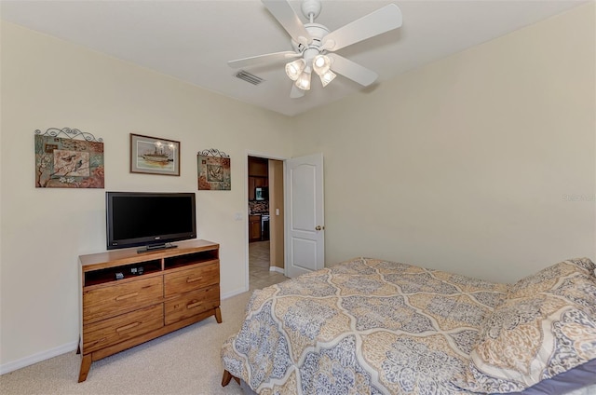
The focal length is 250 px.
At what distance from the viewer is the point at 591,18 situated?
1869 mm

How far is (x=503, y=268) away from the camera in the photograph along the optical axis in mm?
2281

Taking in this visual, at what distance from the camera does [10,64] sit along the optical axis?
6.69 feet

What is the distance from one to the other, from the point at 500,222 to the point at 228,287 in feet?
10.4

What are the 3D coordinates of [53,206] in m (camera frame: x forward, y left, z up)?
(2.21, 2.14, -0.08)

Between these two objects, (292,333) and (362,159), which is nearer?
(292,333)

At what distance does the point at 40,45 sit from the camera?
2.16 metres

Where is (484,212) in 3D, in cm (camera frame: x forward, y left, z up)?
(237, -176, -14)

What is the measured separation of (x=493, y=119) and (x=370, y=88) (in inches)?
56.0

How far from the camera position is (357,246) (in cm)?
339

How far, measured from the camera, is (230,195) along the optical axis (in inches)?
137

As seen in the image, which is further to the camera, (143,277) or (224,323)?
(224,323)

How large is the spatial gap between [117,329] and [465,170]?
3.43 m

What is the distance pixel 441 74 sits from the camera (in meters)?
2.61

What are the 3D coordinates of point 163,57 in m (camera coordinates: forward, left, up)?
(2.52, 1.35, 1.40)

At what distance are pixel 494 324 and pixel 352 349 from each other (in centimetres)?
61

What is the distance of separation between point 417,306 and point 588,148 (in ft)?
5.96

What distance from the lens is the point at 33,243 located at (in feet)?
6.96

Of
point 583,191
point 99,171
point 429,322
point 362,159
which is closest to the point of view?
point 429,322

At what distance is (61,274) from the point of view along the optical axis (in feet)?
7.39

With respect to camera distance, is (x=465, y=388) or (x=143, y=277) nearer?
(x=465, y=388)

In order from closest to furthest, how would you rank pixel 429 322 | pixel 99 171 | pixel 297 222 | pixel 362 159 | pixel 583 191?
pixel 429 322 < pixel 583 191 < pixel 99 171 < pixel 362 159 < pixel 297 222

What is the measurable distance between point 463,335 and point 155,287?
7.70 ft
